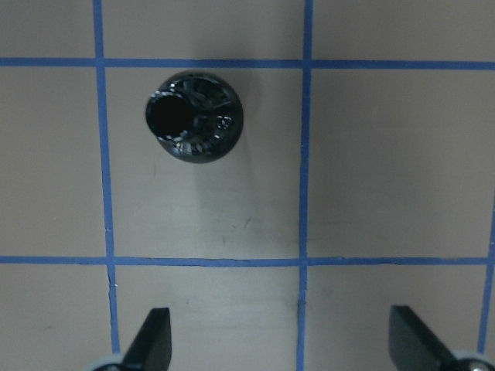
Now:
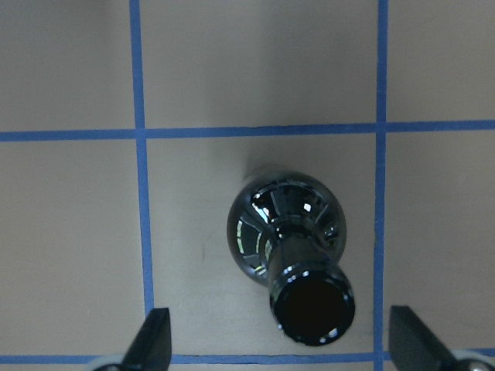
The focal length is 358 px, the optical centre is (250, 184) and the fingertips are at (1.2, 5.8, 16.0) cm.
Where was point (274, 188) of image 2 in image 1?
[188, 79]
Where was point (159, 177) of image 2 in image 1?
[116, 101]
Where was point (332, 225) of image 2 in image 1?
[229, 114]
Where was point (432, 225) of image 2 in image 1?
[350, 150]
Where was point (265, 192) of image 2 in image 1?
[179, 81]
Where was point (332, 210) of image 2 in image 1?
[234, 108]
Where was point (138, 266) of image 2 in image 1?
[98, 178]
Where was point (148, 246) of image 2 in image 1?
[106, 160]
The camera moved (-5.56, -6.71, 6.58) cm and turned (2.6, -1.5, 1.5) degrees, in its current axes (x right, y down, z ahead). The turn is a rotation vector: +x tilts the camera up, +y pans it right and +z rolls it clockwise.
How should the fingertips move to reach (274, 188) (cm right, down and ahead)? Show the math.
Match in image 1: (188, 79)
Lens distortion: small
Corrected for the turn = (188, 79) rotated by (-2.6, 1.5, -1.5) degrees = (196, 98)
Shift in y = 98 − 188 = -90 px
Pixels from centre = 98 − 184 = -86 px
Depth = (focal length × move down − pixels from centre × move ahead) / shift = (358 × (-6.71) − (-86) × 6.58) / (-90) = (-2402.18 − (-565.88)) / (-90) = -1836.3 / (-90) = 20.4 cm
Right of the camera = (x − centre x) × depth / focal length = (274 − 250) × 20.4 / 358 = 1.4 cm
Down from the camera = (y − centre y) × depth / focal length = (188 − 184) × 20.4 / 358 = 0.2 cm
Offset = (right, down, depth) − fingertips = (1.4, 0.2, 20.4) − (1.2, 5.8, 16.0) = (0.2, -5.6, 4.4) cm
Between the fingers? no
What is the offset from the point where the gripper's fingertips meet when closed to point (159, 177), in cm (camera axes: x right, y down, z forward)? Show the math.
Match in image 1: (116, 101)
Lens distortion: small
Corrected for the turn = (116, 101) rotated by (-2.6, 1.5, -1.5) degrees = (126, 122)
Shift in y = 122 − 177 = -55 px
Pixels from centre = 122 − 184 = -62 px
Depth = (focal length × move down − pixels from centre × move ahead) / shift = (358 × (-6.71) − (-62) × 6.58) / (-55) = (-2402.18 − (-407.96)) / (-55) = -1994.22 / (-55) = 36.3 cm
Right of the camera = (x − centre x) × depth / focal length = (159 − 250) × 36.3 / 358 = -9.2 cm
Down from the camera = (y − centre y) × depth / focal length = (177 − 184) × 36.3 / 358 = -0.7 cm
Offset = (right, down, depth) − fingertips = (-9.2, -0.7, 36.3) − (1.2, 5.8, 16.0) = (-10.4, -6.5, 20.3) cm
Between the fingers? no
